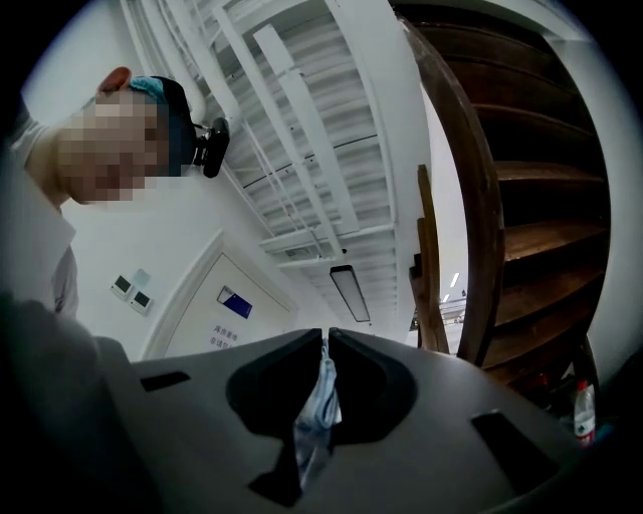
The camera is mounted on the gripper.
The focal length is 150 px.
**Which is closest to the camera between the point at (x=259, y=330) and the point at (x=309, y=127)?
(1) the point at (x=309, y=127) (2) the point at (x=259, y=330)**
1

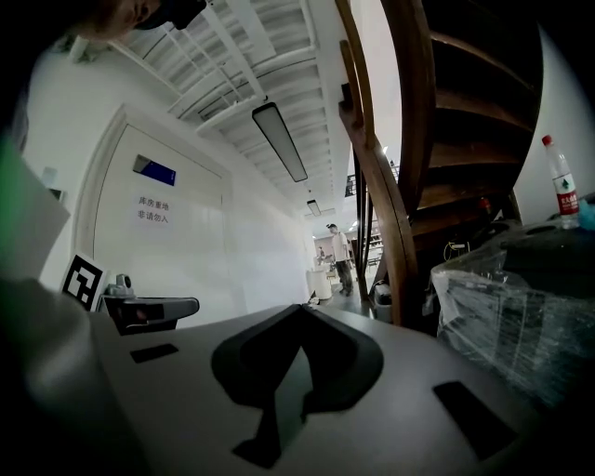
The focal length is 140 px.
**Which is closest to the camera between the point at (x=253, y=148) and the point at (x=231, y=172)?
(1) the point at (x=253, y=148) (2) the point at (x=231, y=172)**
2

